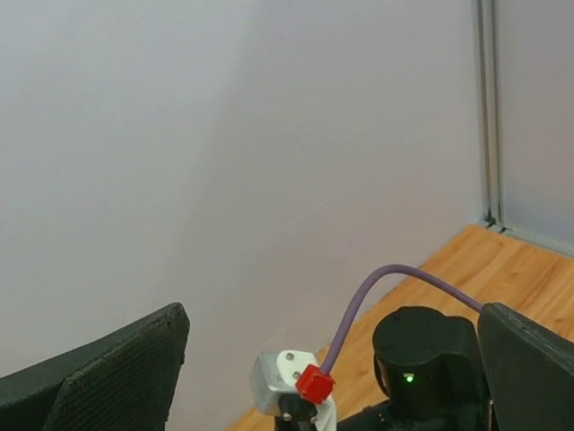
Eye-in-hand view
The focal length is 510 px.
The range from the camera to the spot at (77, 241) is 21.4in.
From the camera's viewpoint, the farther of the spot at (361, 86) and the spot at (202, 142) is the spot at (361, 86).
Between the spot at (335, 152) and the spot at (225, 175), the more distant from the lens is the spot at (335, 152).
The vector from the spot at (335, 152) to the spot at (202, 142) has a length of 8.2in.
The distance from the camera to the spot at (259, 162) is 25.7in.
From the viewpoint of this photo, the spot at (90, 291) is 22.3in away.
